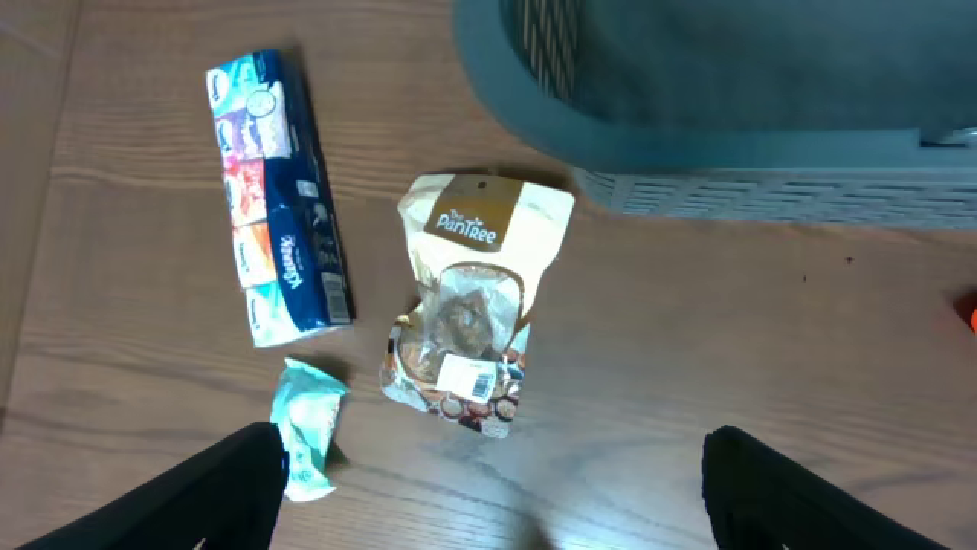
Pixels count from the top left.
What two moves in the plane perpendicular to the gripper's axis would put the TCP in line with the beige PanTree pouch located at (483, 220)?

Left: 0.8 centimeters; down: 6.8 centimeters.

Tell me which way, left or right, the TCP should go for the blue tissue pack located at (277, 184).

Left.

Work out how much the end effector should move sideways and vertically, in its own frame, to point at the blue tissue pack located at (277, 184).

Left: 18.7 centimeters; down: 4.5 centimeters.

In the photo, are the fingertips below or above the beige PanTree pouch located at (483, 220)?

Below.

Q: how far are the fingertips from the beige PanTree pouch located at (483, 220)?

Roughly 32.4 centimeters.

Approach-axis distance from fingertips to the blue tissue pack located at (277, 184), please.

Roughly 34.9 centimeters.

